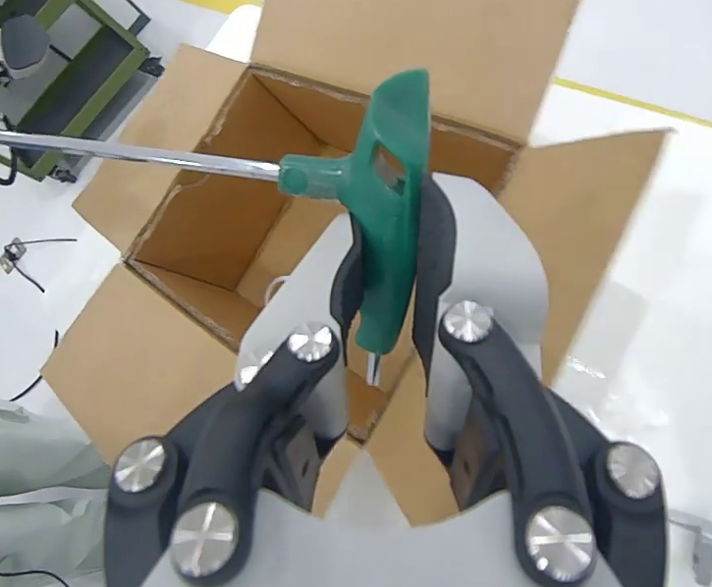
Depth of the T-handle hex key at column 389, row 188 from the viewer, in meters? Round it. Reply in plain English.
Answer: Judging by eye, the T-handle hex key at column 389, row 188 is 0.12m from the camera.
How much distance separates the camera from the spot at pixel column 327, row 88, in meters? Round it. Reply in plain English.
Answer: In this image, the depth of the spot at pixel column 327, row 88 is roughly 0.40m.
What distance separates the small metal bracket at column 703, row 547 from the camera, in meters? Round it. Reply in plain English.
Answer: The distance between the lens and the small metal bracket at column 703, row 547 is 0.33m.
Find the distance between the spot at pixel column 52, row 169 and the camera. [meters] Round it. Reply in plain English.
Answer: The camera is separated from the spot at pixel column 52, row 169 by 1.76m.
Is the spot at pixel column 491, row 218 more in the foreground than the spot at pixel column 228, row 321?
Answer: Yes.
